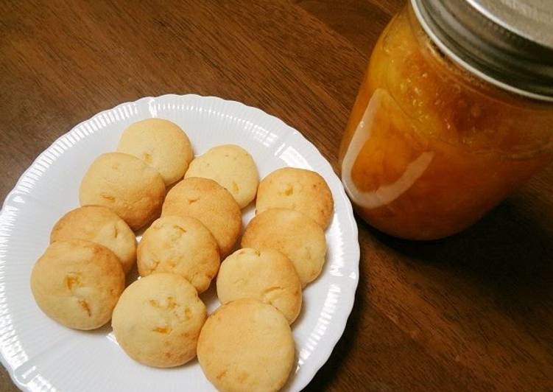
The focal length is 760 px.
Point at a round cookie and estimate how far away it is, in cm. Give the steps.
Pixel: (247, 347)
Opposite edges: (199, 336), (294, 359)
Apparent size = √((294 − 199)² + (359 − 336)²) = 98 px
Physical size ≈ 5.0 cm
Depth = focal length × physical size / apparent size = 760 × 5.0 / 98 = 38.8 cm
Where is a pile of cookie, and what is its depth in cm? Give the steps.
Pixel: (188, 256)
Opposite edges: (53, 229), (311, 280)
Apparent size = √((311 − 53)² + (280 − 229)²) = 263 px
Physical size ≈ 14.5 cm
Depth = focal length × physical size / apparent size = 760 × 14.5 / 263 = 41.9 cm
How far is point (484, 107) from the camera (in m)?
0.38
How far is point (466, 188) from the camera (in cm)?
41.4
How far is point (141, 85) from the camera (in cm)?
54.5
